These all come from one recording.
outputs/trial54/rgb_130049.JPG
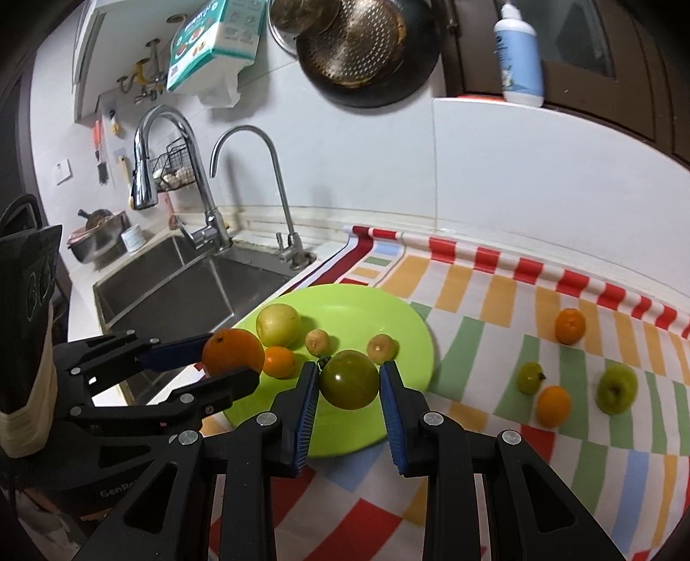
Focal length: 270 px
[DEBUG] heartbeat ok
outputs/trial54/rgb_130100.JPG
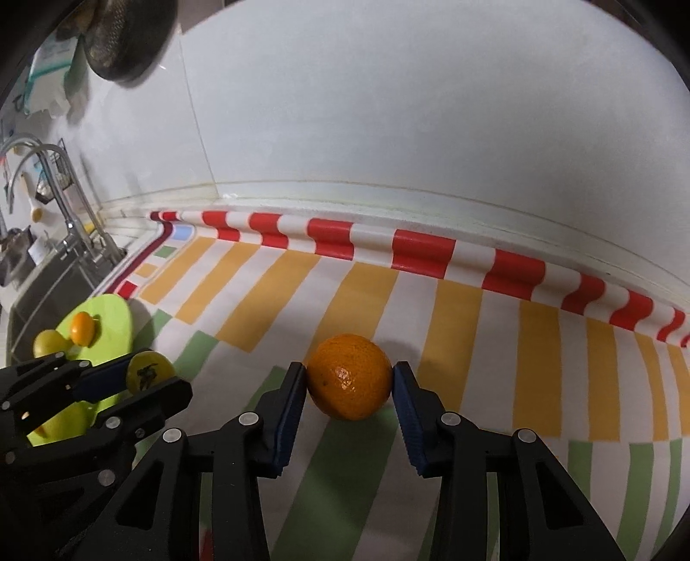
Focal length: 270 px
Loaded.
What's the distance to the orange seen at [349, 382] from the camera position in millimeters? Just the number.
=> 104
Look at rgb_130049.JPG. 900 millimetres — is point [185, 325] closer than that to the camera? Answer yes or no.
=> Yes.
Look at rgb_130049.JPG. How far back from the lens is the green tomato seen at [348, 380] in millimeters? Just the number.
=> 111
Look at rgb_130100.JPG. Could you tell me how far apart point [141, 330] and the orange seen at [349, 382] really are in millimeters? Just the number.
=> 213
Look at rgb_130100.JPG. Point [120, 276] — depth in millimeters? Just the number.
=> 261
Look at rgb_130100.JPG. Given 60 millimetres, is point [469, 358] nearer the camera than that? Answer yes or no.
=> No.
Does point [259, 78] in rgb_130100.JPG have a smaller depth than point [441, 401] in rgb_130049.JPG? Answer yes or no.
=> Yes.
